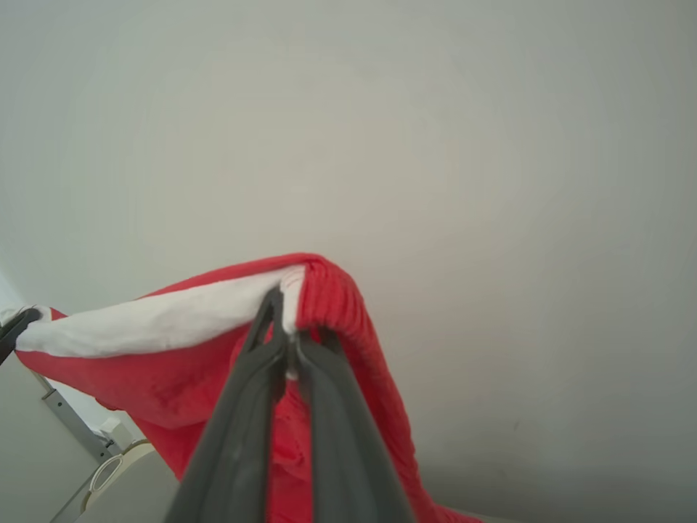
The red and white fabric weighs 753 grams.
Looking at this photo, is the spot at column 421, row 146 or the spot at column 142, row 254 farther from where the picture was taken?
The spot at column 142, row 254.
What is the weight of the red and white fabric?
The red and white fabric weighs 753 grams.
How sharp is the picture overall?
Somewhat soft and hazy
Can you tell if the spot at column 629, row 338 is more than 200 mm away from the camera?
Yes.
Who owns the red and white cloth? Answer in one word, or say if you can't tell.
Unknown
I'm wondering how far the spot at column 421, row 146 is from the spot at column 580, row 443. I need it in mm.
About 324 mm.
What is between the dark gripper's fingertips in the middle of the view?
The edge of a red and white cloth
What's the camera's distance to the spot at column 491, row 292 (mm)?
About 318 mm.
